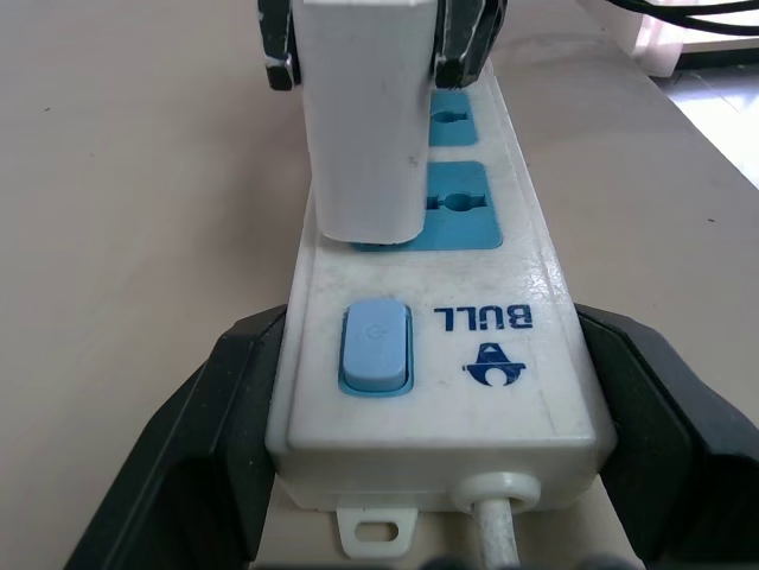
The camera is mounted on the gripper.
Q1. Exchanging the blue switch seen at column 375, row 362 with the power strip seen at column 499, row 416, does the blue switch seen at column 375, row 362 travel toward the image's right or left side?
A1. Right.

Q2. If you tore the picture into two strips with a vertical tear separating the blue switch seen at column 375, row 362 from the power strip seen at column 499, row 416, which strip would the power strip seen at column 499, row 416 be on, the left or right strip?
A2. Right.

